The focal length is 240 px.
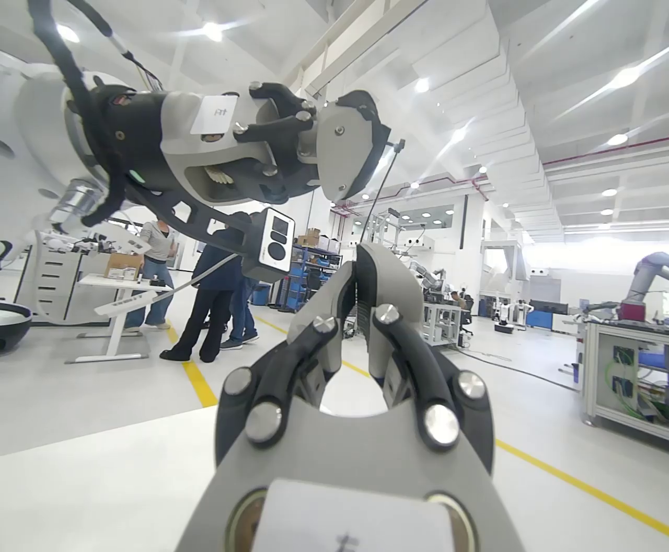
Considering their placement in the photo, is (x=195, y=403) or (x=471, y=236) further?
(x=471, y=236)

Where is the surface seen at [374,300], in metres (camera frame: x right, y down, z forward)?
(0.008, 0.017, 0.096)

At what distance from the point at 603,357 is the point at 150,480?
3123 mm

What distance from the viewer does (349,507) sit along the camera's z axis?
0.150ft

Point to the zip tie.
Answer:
(399,144)

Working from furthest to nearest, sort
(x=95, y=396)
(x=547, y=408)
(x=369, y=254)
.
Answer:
(x=547, y=408) → (x=95, y=396) → (x=369, y=254)

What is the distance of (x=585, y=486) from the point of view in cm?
129.3

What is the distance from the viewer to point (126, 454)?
1.101ft

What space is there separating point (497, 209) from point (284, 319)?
587.2 cm

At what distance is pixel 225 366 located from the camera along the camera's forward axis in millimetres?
2183

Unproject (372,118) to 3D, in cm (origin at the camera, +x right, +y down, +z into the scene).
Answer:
(1.0, -8.0, 13.2)

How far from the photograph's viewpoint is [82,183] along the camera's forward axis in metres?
0.13

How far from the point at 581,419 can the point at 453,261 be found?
13.456 feet

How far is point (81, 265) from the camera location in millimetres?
2283

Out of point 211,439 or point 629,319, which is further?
point 629,319

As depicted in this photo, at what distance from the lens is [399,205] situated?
6.39 meters

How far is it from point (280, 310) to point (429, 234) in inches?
164.42

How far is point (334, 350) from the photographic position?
8.4cm
